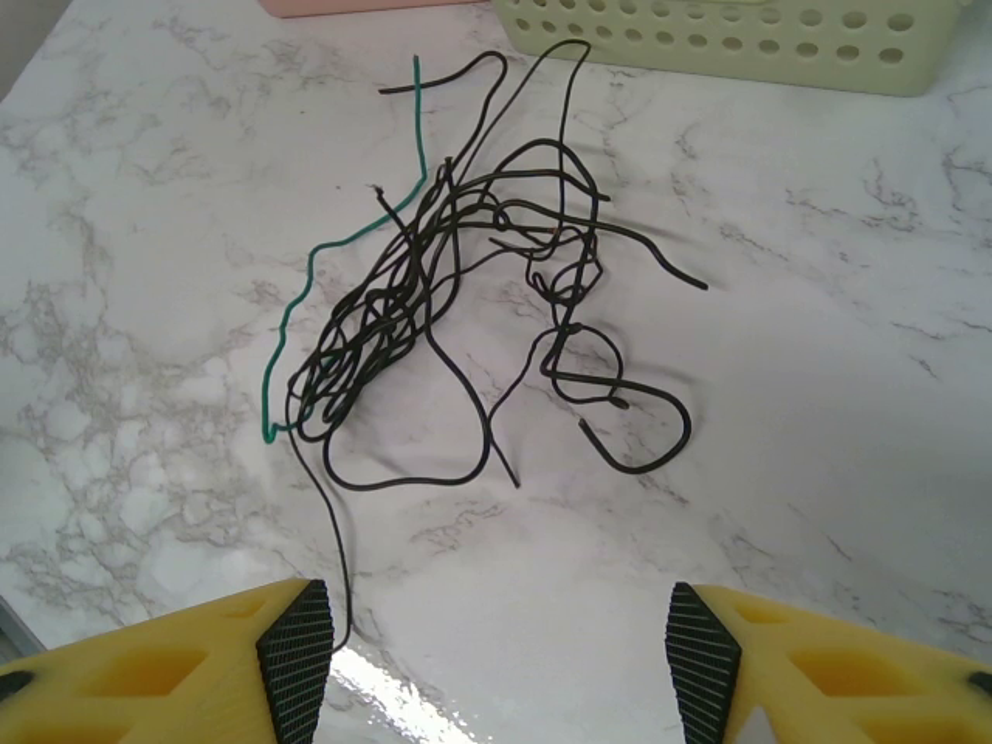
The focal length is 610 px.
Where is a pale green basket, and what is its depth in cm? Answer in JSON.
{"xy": [873, 45], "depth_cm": 22.4}
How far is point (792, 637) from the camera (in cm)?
7.1
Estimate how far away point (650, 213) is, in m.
0.267
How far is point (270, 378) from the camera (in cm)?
31.5
